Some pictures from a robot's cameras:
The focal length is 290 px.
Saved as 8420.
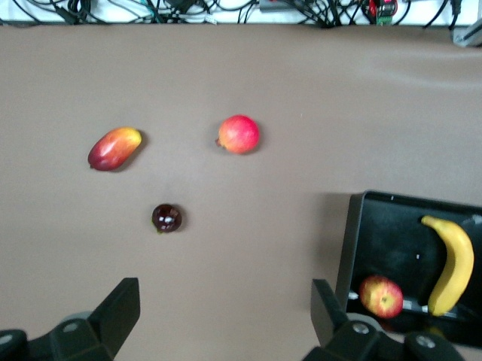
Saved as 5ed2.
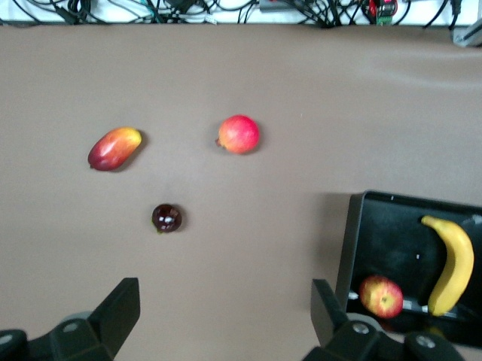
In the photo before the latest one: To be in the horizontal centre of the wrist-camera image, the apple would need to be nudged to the left.
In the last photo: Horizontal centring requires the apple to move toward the left.
